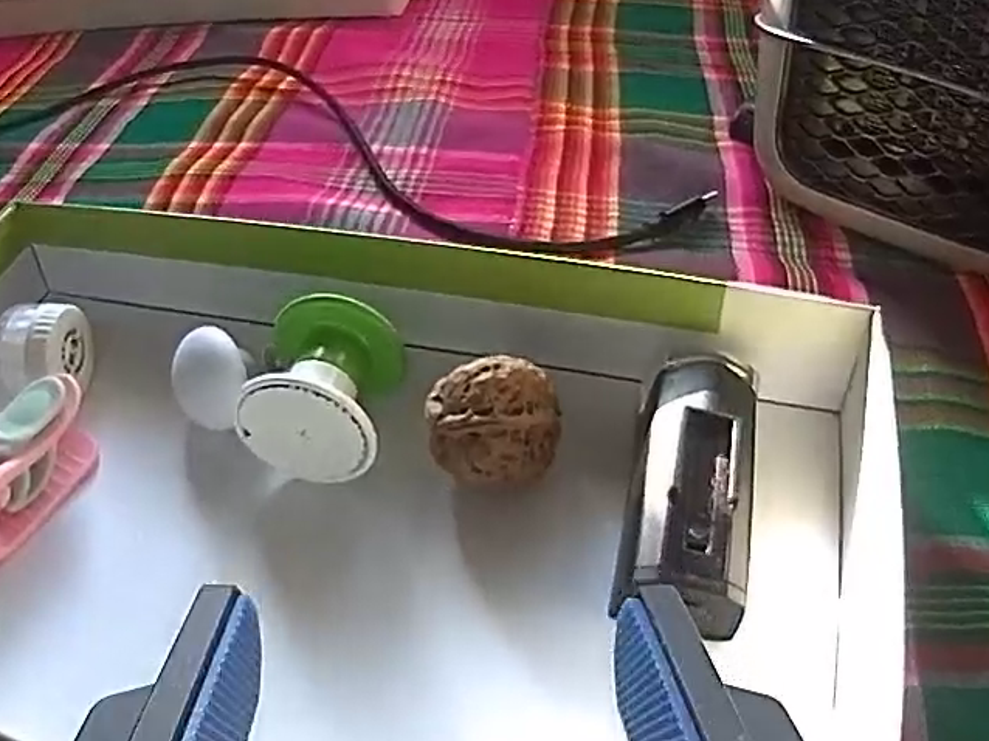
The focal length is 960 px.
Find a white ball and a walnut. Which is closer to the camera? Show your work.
White ball: at (208, 369), depth ~ 22.4 cm
Walnut: at (495, 420), depth ~ 20.0 cm
Depths: 20.0 < 22.4
Closer to the camera: walnut
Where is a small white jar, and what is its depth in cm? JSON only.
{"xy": [45, 341], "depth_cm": 22.9}
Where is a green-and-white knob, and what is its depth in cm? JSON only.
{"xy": [309, 399], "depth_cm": 20.2}
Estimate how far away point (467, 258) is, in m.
0.230
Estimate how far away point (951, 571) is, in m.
0.192
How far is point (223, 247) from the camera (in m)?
0.249
